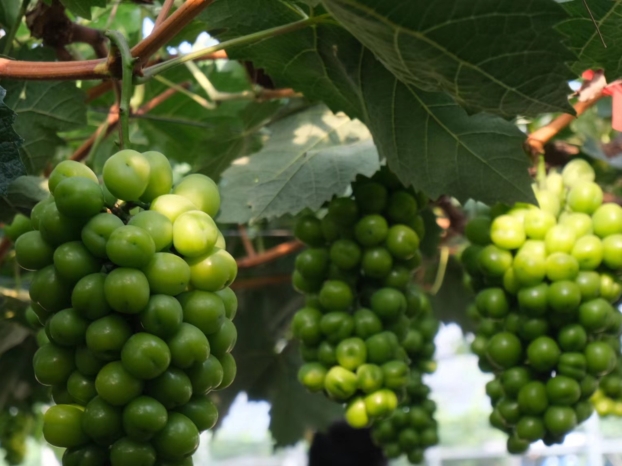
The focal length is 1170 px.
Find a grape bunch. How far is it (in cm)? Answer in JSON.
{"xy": [548, 303], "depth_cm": 68.7}
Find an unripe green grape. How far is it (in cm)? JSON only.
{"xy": [126, 174], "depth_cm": 50.7}
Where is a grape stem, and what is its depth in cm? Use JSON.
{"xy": [124, 80], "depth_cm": 52.4}
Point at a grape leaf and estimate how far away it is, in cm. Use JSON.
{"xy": [443, 142], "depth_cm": 65.8}
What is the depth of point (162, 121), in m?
0.892
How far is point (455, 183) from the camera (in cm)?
67.1
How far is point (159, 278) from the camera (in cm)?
49.5
